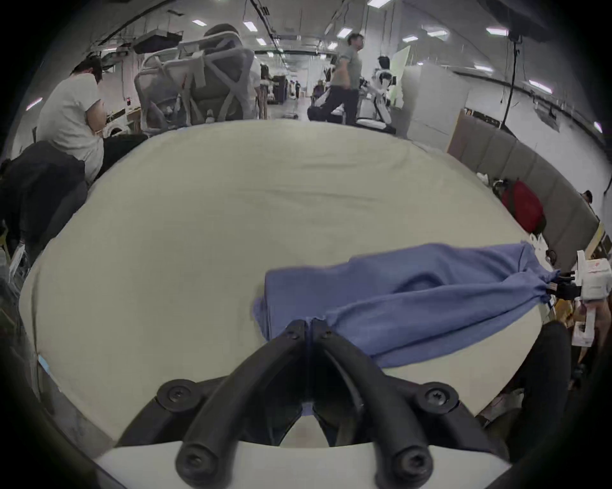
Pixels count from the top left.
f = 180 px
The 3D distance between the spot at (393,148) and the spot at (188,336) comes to 828 mm.
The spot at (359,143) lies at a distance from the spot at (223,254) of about 605 mm.
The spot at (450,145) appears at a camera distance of 874 mm.
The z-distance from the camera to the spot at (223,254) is 193 mm.
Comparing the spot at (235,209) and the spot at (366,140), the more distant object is the spot at (366,140).
